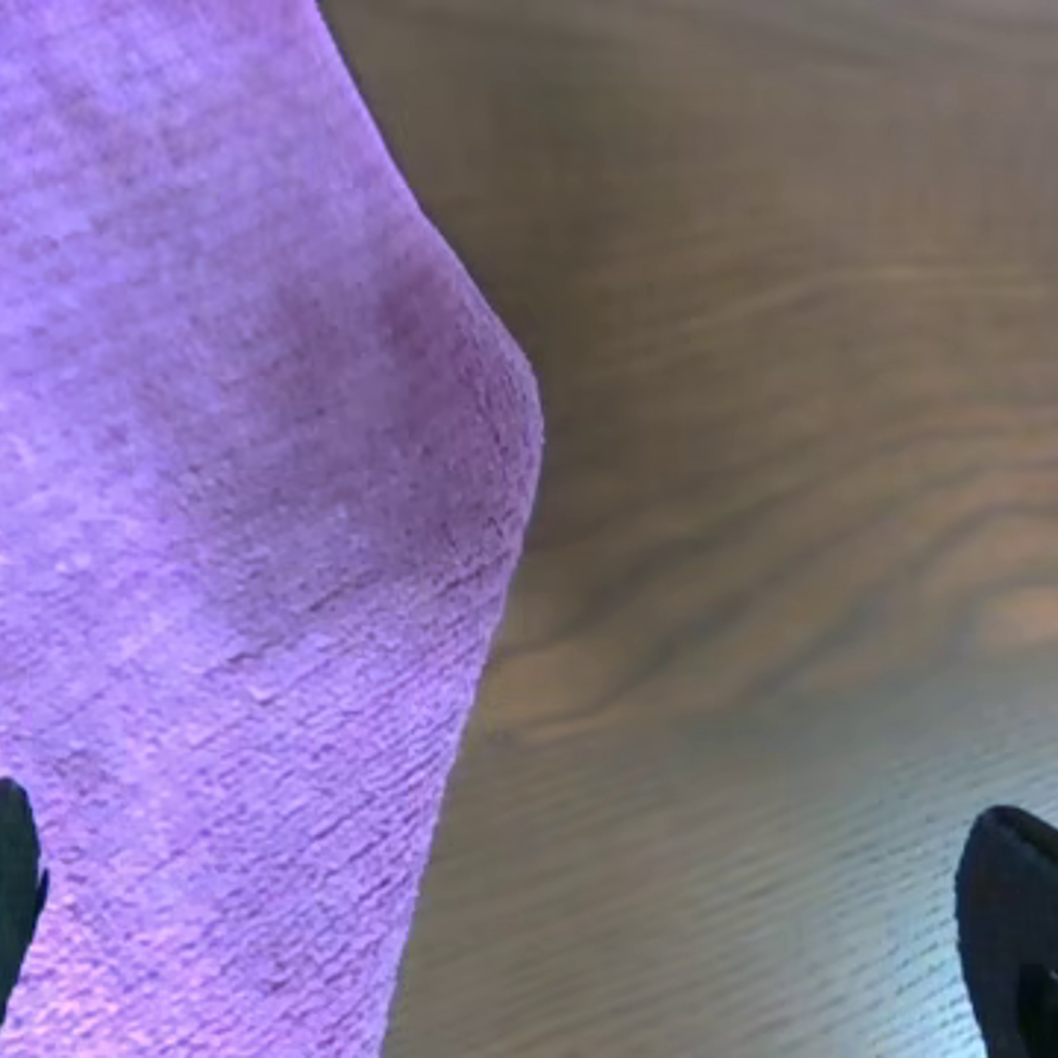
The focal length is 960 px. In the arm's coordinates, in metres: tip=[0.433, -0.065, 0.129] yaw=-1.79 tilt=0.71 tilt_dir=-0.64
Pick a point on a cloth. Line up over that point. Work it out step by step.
Cloth: pixel (54, 421)
Going straight down, the gripper lands at: (299, 787)
Gap right in the image ≈ -0.059 m
Gap up in the image ≈ 0.079 m
Image right, in the arm's axes = (cos(yaw), sin(yaw)) = (cos(-1.79), sin(-1.79)) = (-0.217, -0.976)
Image up, in the arm's axes = (-sin(yaw), cos(yaw)) = (0.976, -0.217)
Move = gap right · image right + gap up · image up = -0.059 · (-0.217, -0.976) + 0.079 · (0.976, -0.217) = (0.090, 0.040) m
Target = tip + move = (0.433, -0.065) + (0.090, 0.040) = (0.523, -0.025) m
Length of the move = √(0.090² + 0.040²) = 0.098 m
Lined up already (within 0.02 m)? 0.098 ≥ 0.02, so no
